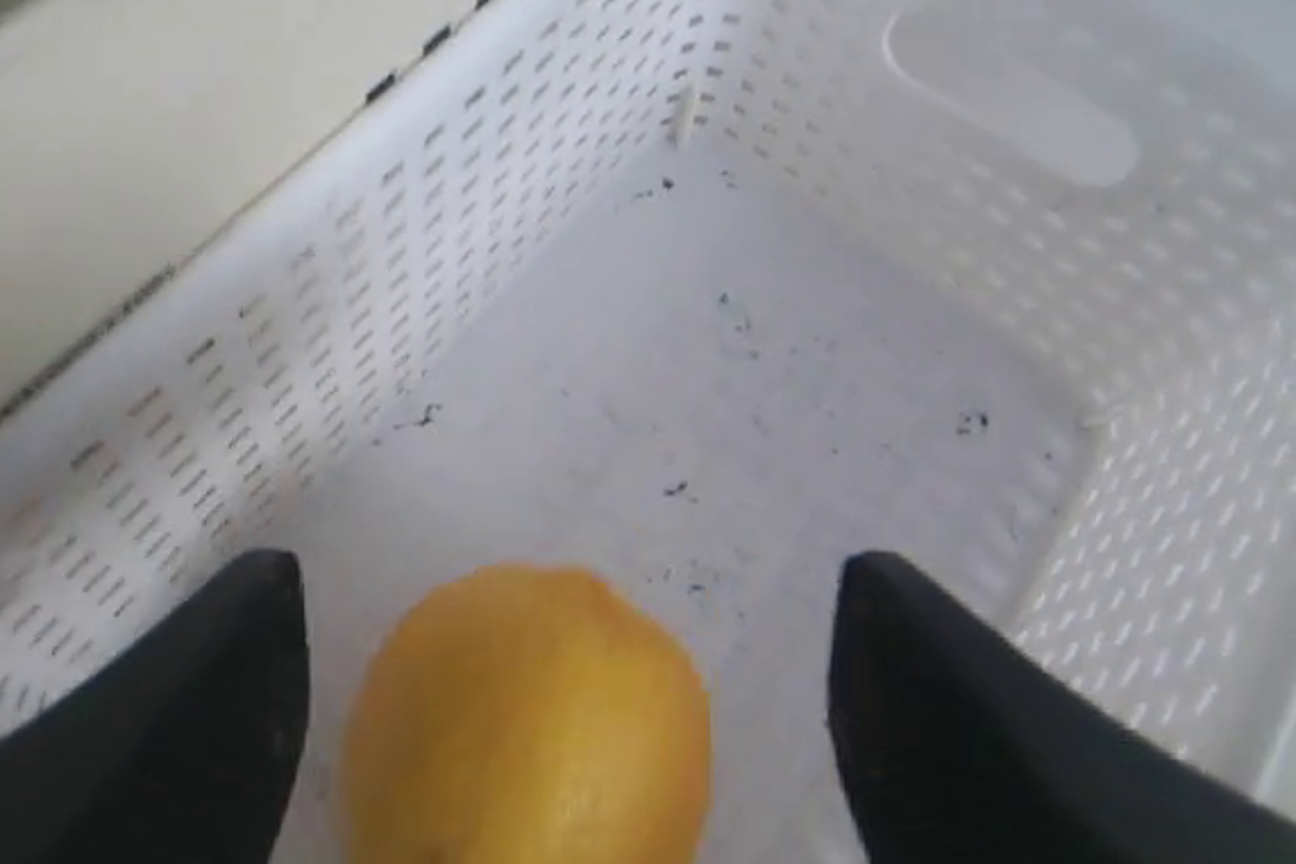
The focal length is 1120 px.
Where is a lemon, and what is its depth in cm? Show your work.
Pixel: (527, 751)
Edge pixels: (346, 737), (709, 737)
Span in the image = 709 - 346 = 363 px
Real span ~ 5.6 cm
Depth = focal length * real span / span in the image = 1120 * 5.6 / 363 = 17.3 cm
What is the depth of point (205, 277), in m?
0.148
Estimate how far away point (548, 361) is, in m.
0.244
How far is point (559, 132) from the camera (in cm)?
22.2
